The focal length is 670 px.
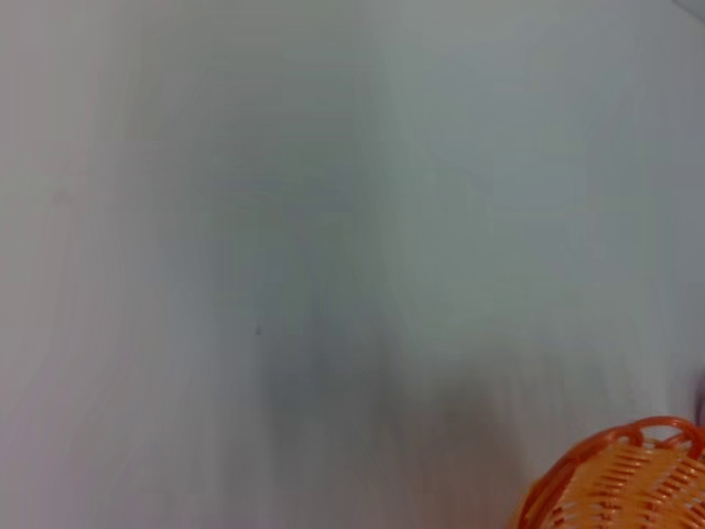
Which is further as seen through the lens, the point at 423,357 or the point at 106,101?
the point at 423,357

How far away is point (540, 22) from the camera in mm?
375

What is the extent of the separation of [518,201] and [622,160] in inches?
4.57

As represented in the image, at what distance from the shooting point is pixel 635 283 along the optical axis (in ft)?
1.219

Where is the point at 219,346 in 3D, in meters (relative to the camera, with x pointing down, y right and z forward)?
(0.024, -0.038, 0.202)

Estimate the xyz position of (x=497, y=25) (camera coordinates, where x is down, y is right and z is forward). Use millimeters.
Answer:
(-123, 78, 345)

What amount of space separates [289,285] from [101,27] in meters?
0.098

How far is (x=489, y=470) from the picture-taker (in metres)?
0.262

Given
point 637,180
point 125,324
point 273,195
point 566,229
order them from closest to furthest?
point 125,324
point 273,195
point 566,229
point 637,180

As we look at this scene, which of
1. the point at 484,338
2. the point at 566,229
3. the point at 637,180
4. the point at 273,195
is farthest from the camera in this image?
the point at 637,180

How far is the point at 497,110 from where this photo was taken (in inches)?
12.88

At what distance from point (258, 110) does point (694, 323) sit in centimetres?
30.8

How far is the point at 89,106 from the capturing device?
197 millimetres

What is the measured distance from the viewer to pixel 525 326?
30.0 cm

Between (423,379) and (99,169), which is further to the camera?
(423,379)

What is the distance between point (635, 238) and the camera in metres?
0.384

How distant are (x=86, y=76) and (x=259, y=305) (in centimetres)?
8.5

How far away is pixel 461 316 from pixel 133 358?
0.138 m

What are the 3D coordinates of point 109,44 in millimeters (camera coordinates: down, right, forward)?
(-68, -72, 207)

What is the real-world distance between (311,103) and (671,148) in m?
0.301

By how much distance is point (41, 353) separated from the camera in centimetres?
17.2

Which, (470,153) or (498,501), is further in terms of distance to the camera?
(470,153)

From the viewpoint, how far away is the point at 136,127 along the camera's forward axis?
205 millimetres
